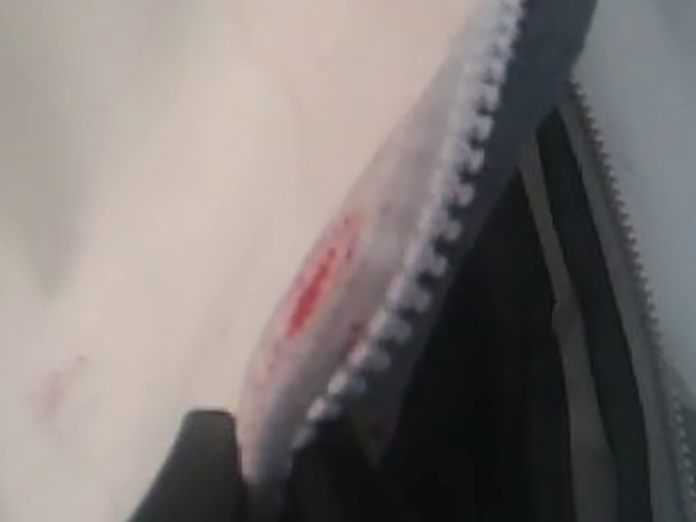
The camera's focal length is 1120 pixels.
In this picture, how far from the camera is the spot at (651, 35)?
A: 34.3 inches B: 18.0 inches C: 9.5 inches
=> B: 18.0 inches
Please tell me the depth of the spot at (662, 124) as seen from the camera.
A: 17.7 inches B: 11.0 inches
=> A: 17.7 inches
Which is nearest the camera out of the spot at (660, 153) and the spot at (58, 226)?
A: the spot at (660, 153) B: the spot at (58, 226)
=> B: the spot at (58, 226)
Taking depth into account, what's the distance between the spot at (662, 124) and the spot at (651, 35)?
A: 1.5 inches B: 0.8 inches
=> A: 1.5 inches
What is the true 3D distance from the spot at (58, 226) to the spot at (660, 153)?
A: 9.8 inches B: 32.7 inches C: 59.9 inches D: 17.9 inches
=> A: 9.8 inches
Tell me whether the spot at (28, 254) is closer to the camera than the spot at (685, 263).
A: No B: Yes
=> B: Yes
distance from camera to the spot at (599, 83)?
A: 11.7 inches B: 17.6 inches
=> B: 17.6 inches
